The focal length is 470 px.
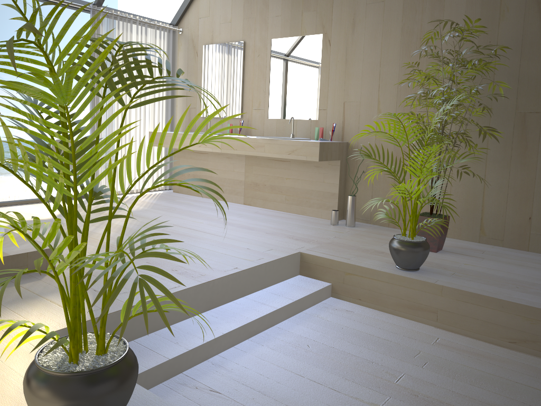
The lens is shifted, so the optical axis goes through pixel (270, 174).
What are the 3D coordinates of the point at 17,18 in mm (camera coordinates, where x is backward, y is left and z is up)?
(-1289, 697, 431)

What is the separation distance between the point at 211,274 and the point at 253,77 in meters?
3.04

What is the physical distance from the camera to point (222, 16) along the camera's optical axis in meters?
5.54

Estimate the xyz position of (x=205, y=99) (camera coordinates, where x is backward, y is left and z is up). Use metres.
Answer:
(-5.74, 0.79, 0.92)

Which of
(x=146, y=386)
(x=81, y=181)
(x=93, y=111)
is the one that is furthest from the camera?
(x=146, y=386)

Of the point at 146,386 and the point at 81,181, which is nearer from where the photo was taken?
the point at 81,181

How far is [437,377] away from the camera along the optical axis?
2.22 m

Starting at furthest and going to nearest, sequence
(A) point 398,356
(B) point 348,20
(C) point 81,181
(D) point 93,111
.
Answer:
(B) point 348,20, (A) point 398,356, (C) point 81,181, (D) point 93,111

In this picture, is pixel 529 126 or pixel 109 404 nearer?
pixel 109 404

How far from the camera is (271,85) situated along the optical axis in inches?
203

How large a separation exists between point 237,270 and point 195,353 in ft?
2.33

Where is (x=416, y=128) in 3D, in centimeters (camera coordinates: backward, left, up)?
(-286, -89, 28)

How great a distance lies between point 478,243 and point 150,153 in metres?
3.35

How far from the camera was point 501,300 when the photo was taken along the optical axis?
2.57m

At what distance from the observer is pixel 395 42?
4259 mm

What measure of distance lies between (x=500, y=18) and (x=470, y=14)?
241 mm

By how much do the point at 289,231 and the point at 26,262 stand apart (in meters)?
2.09

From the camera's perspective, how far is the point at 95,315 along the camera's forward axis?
2.11m

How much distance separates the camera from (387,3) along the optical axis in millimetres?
4285

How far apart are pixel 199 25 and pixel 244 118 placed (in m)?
1.38

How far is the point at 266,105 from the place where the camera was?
520cm

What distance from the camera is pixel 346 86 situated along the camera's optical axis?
4.59m

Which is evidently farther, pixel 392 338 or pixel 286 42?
pixel 286 42
